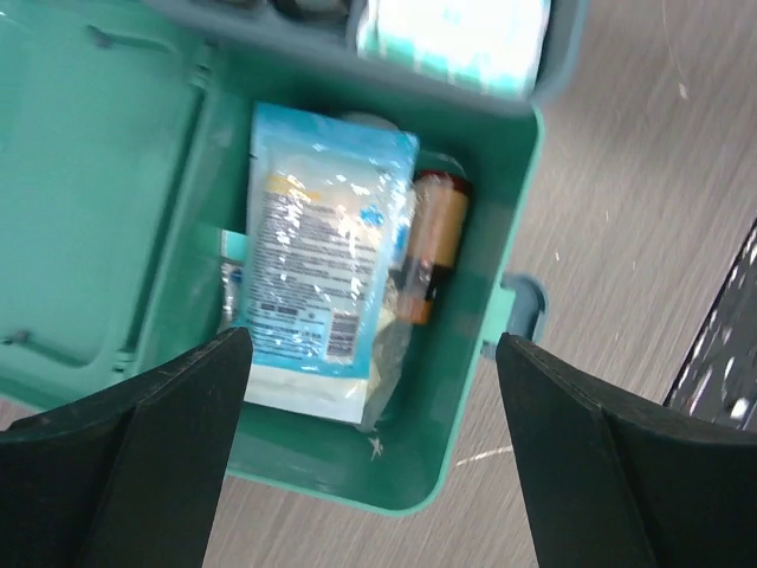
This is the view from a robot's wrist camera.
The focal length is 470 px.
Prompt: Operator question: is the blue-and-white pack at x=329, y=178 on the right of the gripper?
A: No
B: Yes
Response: A: No

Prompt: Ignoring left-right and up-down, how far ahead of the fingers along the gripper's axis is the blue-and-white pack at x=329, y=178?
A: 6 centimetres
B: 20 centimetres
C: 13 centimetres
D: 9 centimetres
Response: C: 13 centimetres

